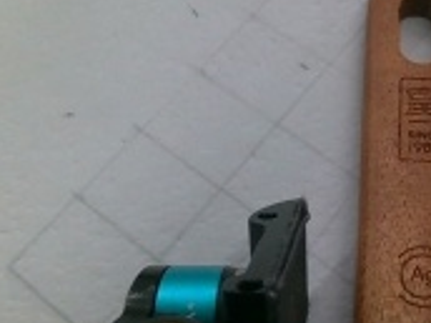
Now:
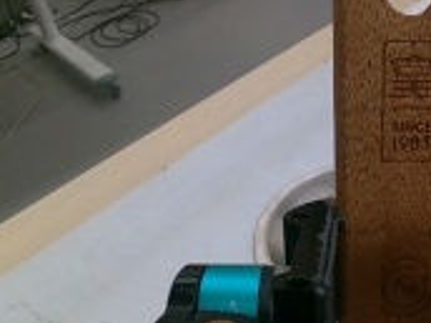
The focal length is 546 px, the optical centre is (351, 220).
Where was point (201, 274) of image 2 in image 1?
on the gripper
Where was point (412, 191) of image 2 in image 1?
moved
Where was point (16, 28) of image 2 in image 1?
out of view
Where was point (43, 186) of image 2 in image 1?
out of view
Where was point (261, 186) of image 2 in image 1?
out of view
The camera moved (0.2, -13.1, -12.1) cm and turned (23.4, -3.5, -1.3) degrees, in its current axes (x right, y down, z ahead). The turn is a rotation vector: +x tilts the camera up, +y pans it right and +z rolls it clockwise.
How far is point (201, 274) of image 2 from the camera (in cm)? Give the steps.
In image 1: it moves with the camera, so can't triangulate
Estimated depth ≈ 8.4 cm
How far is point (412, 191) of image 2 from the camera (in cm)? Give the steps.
In image 1: it moved, so can't triangulate
Estimated depth ≈ 9.3 cm
